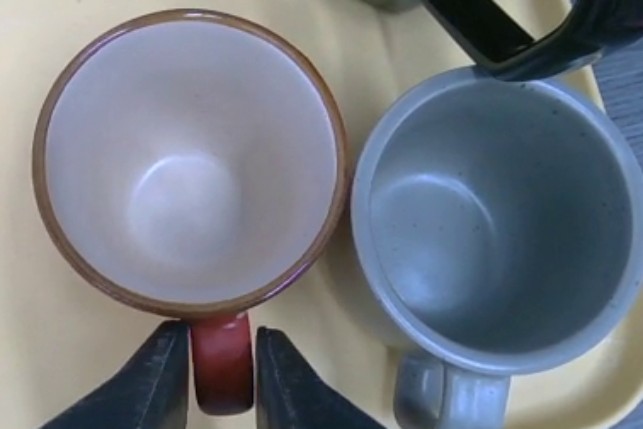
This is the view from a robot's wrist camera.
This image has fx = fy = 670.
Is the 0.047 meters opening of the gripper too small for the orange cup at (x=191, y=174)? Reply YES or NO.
YES

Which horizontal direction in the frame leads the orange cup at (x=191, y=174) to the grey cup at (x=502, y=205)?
right

